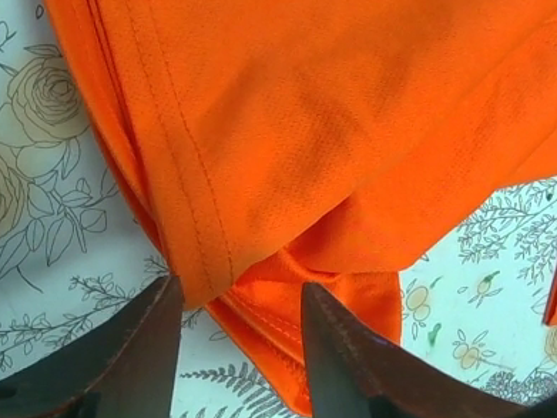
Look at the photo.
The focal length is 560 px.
Prompt: I'd like to know which is nearer the camera: the spot at pixel <30, 114> or the spot at pixel <534, 347>. Answer in JSON.
Response: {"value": "spot at pixel <30, 114>"}

Prompt: What's the range from the camera to the spot at pixel <496, 154> in cm? Answer in JSON.
Response: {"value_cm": 20.6}

Prompt: How much farther away does the spot at pixel <268, 311> sit than the spot at pixel <178, 150> in cm? Answer in JSON.
Response: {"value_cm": 2.7}

